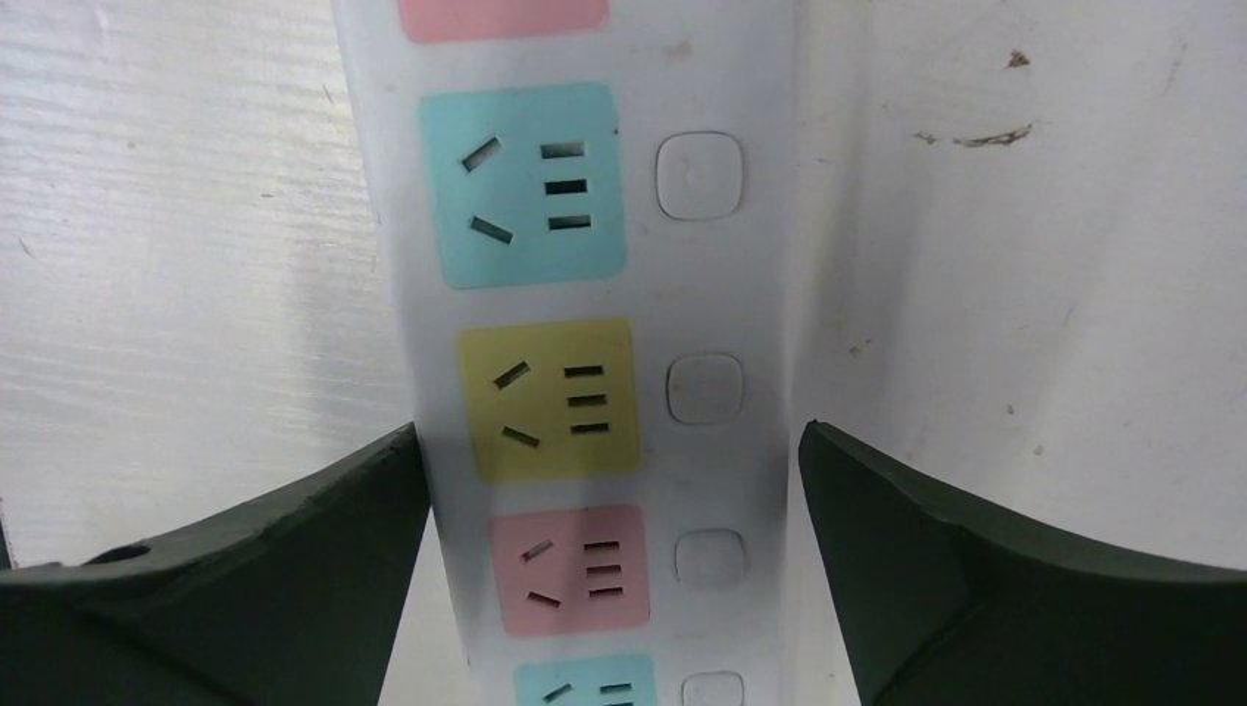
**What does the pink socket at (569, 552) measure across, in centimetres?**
It measures about 3.3 centimetres.

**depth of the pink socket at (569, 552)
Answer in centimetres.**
Roughly 13.6 centimetres.

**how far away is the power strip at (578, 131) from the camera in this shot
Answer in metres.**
The power strip at (578, 131) sits about 0.108 metres away.

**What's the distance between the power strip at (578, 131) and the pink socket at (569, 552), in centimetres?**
About 8.5 centimetres, straight-line.

